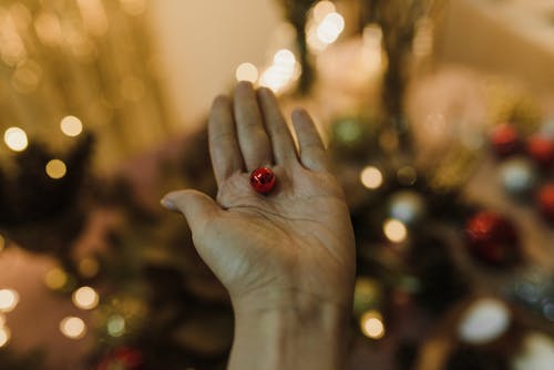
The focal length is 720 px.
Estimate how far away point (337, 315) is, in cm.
50.0
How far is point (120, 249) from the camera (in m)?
0.77
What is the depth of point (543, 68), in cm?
94.9
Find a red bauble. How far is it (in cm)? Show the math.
Pixel: (492, 238)
Edge pixels: (471, 217), (514, 260)
Span in the image = sqrt((514 - 471)^2 + (260 - 217)^2) = 61 px
Actual span: about 6.0 cm
Depth = focal length * actual span / span in the image = 720 * 6.0 / 61 = 70.8 cm
